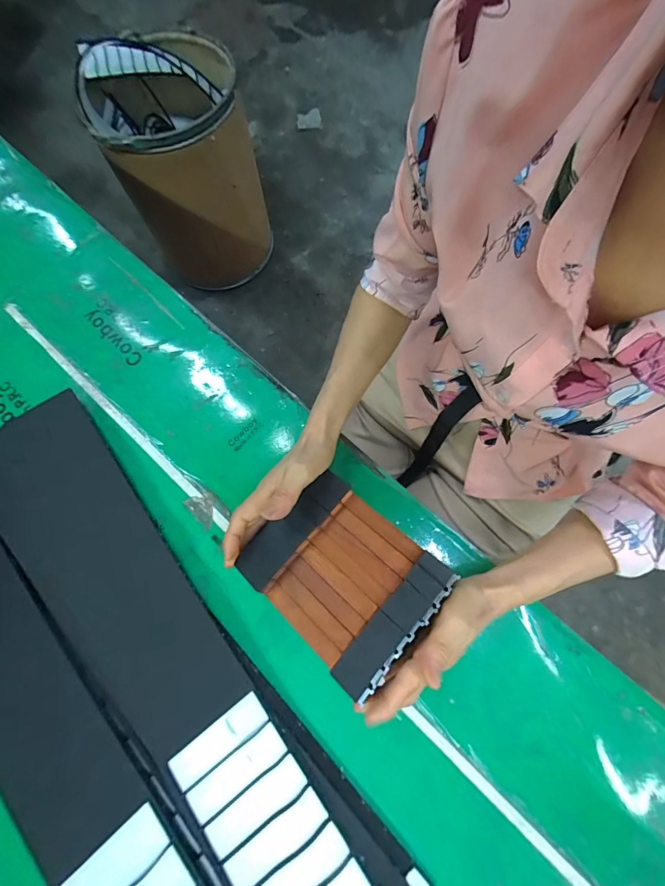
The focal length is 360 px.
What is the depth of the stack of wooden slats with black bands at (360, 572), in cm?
31.1
